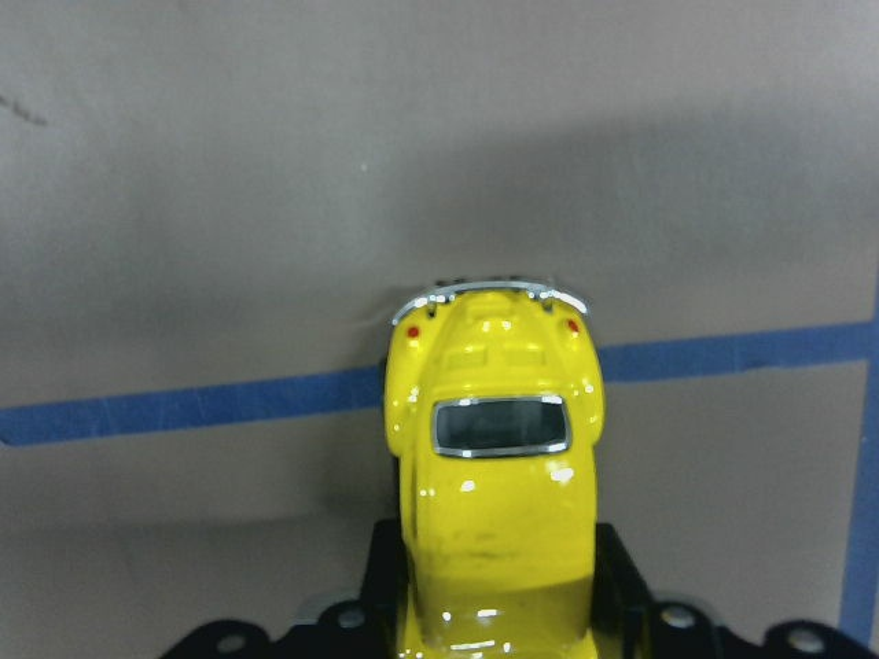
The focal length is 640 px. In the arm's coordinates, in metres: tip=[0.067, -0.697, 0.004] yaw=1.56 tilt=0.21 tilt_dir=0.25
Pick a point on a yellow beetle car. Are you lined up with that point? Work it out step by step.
Yellow beetle car: pixel (496, 387)
Where the gripper would land: (492, 559)
Error right in the picture ~ -0.003 m
Error up in the picture ~ 0.053 m
Picture right, in the arm's axes = (cos(yaw), sin(yaw)) = (cos(1.56), sin(1.56)) = (0.011, 1.000)
Picture up, in the arm's axes = (-sin(yaw), cos(yaw)) = (-1.000, 0.011)
Move = error right * picture right + error up * picture up = -0.003 * (0.011, 1.000) + 0.053 * (-1.000, 0.011) = (-0.053, -0.002) m
Goal = tip + move = (0.067, -0.697) + (-0.053, -0.002) = (0.014, -0.699) m
Length of the move = sqrt((-0.053)**2 + (-0.002)**2) = 0.053 m
Lined up (within 0.02 m)? 0.053 >= 0.02, so no
